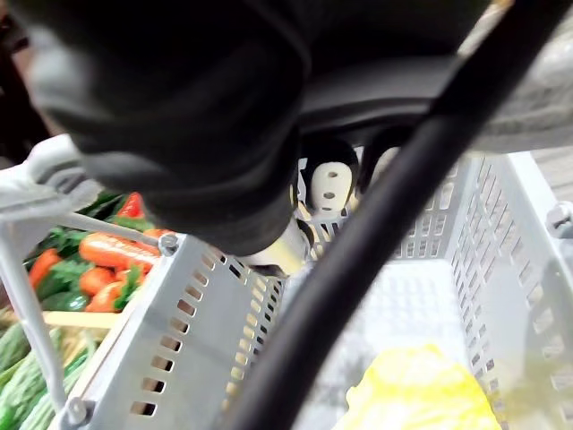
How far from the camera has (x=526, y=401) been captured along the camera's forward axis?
0.575 feet

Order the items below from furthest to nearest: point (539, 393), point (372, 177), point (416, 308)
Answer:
point (416, 308)
point (539, 393)
point (372, 177)

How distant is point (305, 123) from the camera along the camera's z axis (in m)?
0.080

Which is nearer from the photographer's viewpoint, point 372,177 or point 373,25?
point 373,25

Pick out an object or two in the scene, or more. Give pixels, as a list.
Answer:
- yellow leafy cabbage (420, 394)

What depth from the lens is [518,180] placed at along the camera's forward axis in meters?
0.171

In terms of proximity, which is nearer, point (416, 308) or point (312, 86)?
point (312, 86)

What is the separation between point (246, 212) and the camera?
0.247ft

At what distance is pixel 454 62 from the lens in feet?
0.223

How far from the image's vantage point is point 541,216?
15.0 centimetres

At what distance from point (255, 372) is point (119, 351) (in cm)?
15.9

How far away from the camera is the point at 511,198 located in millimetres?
182

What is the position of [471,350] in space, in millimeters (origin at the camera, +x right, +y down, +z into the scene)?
(189, 123, 265)

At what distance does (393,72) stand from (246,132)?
0.143 ft

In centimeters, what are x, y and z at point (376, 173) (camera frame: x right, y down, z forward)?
(3.3, -1.8, 9.2)

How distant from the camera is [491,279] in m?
0.219

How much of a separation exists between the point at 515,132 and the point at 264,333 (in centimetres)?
29.8

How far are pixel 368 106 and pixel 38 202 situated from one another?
0.372ft
